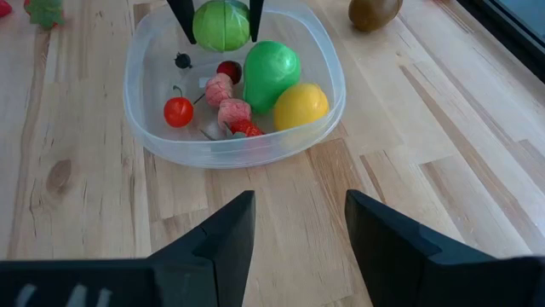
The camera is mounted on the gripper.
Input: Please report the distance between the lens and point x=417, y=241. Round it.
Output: The depth is 0.07 metres.
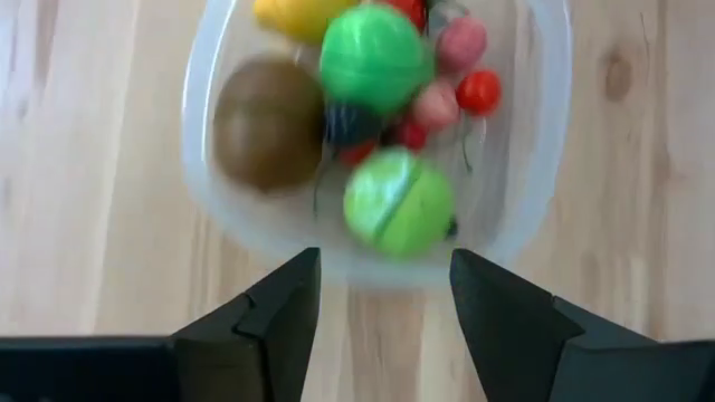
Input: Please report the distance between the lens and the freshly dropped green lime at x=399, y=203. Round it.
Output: The depth is 0.15 metres.
